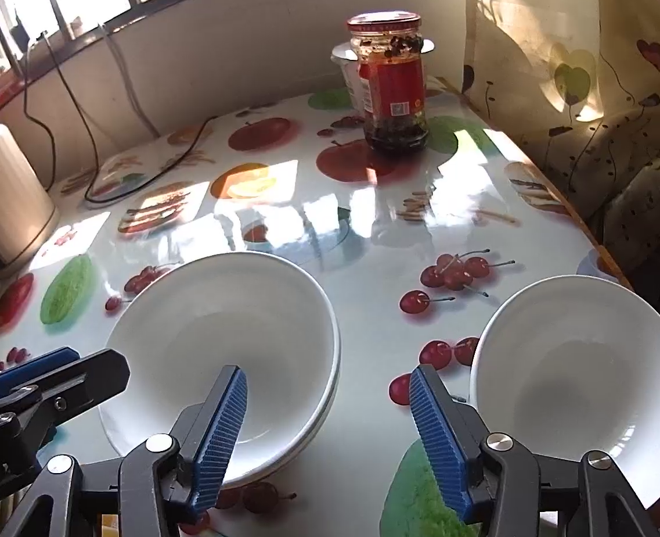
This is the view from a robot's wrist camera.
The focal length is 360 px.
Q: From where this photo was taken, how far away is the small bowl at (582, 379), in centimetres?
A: The small bowl at (582, 379) sits about 14.0 cm away.
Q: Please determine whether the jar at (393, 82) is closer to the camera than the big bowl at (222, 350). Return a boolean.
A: false
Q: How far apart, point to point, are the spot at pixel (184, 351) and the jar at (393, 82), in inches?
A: Somewhere around 10.4 in.
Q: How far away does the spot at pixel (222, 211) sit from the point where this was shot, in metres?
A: Depth: 0.321 m.
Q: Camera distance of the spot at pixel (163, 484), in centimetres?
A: Close to 6.1 cm.
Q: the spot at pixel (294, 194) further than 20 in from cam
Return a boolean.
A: false
